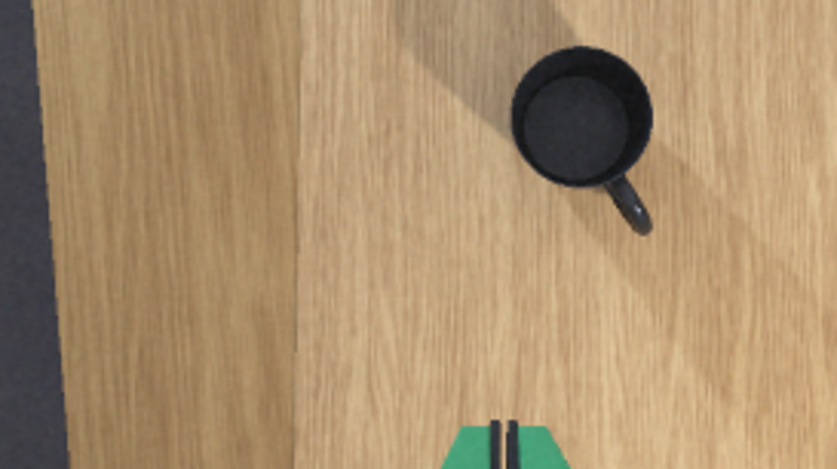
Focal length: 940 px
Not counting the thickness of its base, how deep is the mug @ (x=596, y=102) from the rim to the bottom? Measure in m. 0.075
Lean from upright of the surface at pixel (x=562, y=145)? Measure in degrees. 90
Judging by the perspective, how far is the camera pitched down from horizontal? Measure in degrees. 82
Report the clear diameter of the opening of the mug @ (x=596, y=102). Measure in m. 0.070
